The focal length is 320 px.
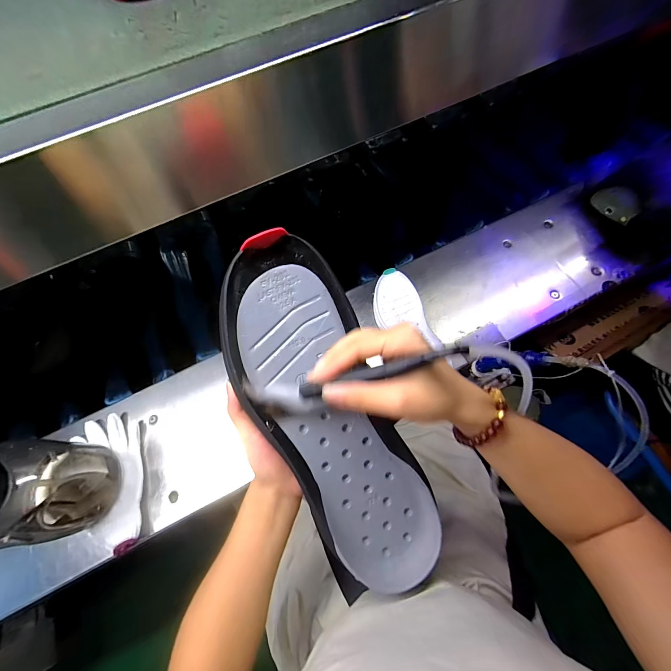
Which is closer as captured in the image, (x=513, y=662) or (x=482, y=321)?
(x=513, y=662)

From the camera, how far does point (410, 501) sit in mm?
300

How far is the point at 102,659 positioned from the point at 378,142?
1805 mm

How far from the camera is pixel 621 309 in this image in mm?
695

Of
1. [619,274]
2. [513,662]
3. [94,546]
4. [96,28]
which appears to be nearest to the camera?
[513,662]

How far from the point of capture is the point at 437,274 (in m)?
0.625

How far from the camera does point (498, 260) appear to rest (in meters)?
0.629

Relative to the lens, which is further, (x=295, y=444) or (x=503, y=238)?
(x=503, y=238)

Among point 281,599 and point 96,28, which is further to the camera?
point 281,599

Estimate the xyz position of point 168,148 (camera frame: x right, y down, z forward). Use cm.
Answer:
(-29.3, -32.9, 55.3)

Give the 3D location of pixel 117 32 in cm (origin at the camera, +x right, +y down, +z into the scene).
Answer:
(-18.9, -26.2, 27.3)

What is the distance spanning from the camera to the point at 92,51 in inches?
10.38

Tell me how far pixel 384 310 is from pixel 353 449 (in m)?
0.341

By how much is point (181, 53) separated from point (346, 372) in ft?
0.958

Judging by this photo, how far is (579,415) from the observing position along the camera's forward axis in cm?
76.9

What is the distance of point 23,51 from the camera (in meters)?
0.267

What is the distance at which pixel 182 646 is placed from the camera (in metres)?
0.273

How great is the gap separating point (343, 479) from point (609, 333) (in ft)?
2.296

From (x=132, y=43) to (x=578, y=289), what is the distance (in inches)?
28.81

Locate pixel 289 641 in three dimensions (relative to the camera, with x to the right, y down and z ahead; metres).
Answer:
(-0.059, 0.389, 0.401)

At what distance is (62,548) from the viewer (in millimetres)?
489

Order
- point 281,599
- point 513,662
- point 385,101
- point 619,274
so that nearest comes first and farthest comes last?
1. point 513,662
2. point 281,599
3. point 619,274
4. point 385,101

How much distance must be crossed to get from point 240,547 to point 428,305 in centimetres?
48.2
